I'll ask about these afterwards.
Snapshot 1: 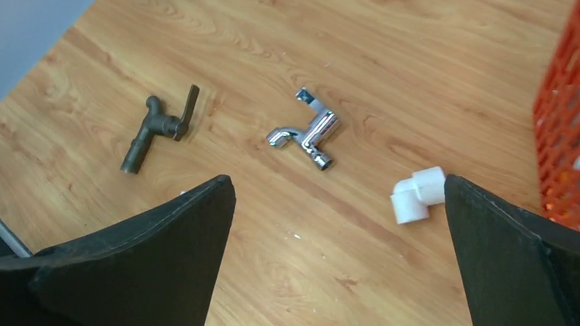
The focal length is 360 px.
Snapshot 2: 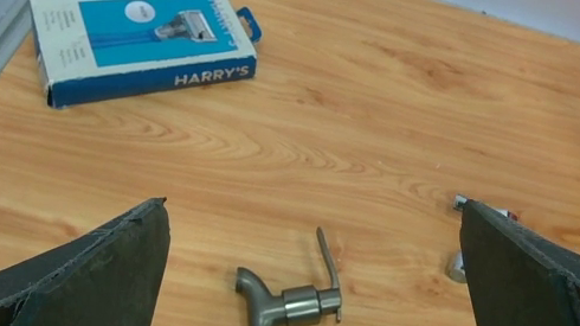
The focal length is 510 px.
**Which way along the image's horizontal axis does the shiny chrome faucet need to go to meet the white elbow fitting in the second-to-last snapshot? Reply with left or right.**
right

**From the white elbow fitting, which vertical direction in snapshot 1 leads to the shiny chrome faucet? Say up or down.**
up

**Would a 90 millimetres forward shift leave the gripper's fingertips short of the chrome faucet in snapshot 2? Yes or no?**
no

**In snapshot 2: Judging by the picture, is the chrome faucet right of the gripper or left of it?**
left

